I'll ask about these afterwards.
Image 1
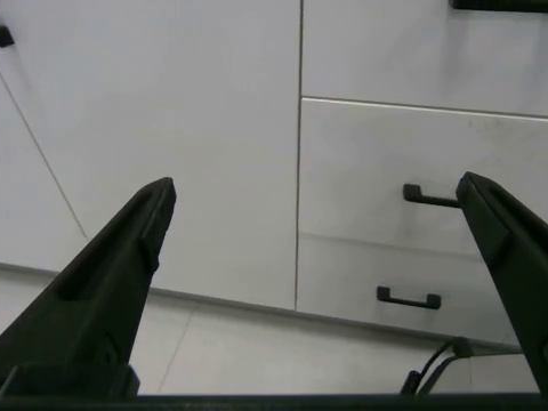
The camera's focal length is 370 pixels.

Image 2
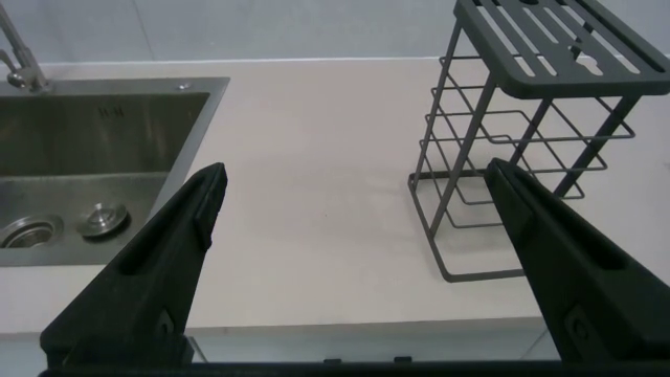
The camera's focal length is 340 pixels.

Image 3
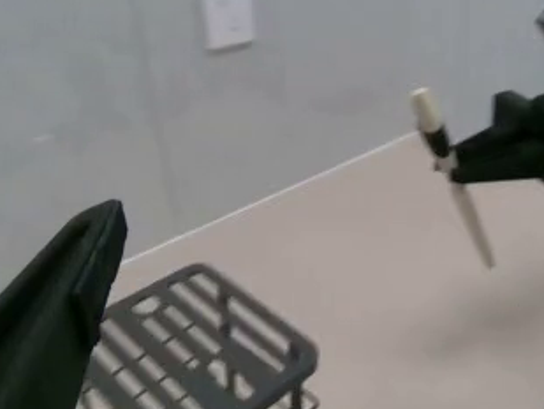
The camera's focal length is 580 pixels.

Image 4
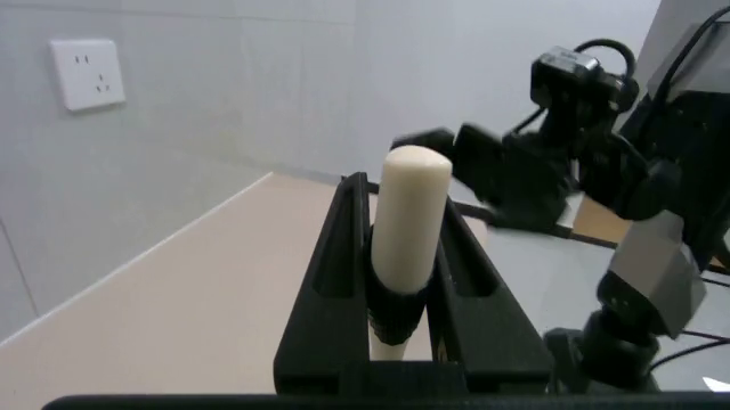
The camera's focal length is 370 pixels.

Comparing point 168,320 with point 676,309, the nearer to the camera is point 676,309.
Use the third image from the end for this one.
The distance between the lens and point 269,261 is 33.3 centimetres.
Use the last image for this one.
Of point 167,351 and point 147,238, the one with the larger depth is point 147,238.
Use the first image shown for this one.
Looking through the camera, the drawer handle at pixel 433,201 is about 44.7 centimetres away.
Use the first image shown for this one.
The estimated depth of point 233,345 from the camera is 74.3 centimetres.
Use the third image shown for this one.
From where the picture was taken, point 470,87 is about 129.5 centimetres away.
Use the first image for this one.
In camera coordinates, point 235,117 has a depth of 44.6 centimetres.
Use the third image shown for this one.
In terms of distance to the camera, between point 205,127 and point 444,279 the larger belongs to point 205,127.
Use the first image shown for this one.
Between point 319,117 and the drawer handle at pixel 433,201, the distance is 17.5 centimetres.
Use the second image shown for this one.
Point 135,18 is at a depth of 60.3 centimetres.
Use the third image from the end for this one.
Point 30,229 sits 54.9 centimetres from the camera.
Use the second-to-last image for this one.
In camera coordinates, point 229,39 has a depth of 82.2 centimetres.
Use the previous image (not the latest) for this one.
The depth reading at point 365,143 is 109.0 centimetres.
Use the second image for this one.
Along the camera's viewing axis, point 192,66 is 63.3 centimetres out.
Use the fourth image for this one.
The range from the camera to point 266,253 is 64.9 centimetres.
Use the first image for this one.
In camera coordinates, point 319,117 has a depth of 42.3 centimetres.
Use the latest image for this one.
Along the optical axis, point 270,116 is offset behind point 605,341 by 40.0 centimetres.
